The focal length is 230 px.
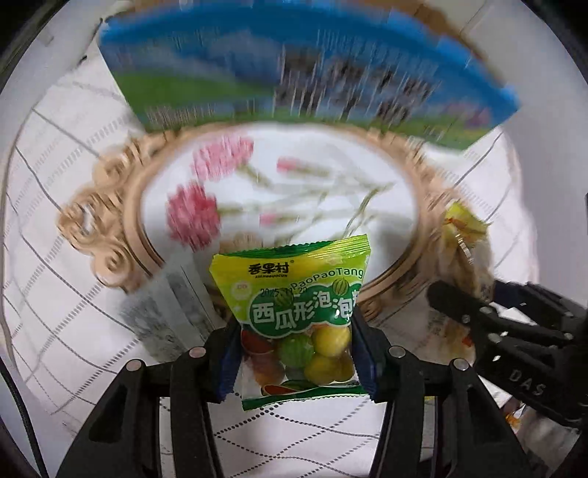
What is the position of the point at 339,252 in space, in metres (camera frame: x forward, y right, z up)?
(0.092, 0.019, -0.002)

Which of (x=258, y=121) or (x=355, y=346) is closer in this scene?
(x=355, y=346)

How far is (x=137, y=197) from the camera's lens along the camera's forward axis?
13.6cm

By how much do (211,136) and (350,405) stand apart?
0.803 feet

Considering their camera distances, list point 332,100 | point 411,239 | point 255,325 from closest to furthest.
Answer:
point 255,325
point 332,100
point 411,239

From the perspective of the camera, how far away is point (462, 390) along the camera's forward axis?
49mm

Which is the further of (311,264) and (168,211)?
(168,211)

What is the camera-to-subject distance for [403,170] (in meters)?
0.170

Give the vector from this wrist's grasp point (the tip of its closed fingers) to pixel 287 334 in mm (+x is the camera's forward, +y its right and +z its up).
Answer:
(-40, -2, -1)

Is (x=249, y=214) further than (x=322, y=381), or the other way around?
(x=249, y=214)

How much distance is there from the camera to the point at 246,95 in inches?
4.45

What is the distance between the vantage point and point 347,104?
128mm

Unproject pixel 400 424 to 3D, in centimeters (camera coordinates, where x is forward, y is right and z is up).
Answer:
(4.3, 2.9, -4.8)

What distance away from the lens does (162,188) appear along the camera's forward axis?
0.460 ft

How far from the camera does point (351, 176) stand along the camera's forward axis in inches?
6.42

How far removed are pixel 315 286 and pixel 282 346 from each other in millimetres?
30

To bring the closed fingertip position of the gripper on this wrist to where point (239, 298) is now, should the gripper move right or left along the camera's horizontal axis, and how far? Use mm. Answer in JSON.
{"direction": "left", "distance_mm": 22}

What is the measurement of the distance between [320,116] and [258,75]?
5.7 centimetres

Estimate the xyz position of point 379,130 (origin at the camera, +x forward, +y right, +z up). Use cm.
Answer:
(15.7, 7.0, 9.6)

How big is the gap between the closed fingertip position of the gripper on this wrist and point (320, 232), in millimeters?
56

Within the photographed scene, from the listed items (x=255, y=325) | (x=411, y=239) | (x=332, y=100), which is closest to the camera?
(x=255, y=325)

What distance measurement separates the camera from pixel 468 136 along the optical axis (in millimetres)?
144

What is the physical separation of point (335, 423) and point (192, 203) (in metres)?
0.215

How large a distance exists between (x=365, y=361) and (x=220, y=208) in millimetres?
126

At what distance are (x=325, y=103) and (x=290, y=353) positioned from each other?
14.8 cm

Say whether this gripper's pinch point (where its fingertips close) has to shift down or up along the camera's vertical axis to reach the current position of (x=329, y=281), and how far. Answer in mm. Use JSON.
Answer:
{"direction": "up", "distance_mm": 21}

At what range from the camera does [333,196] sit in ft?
0.524
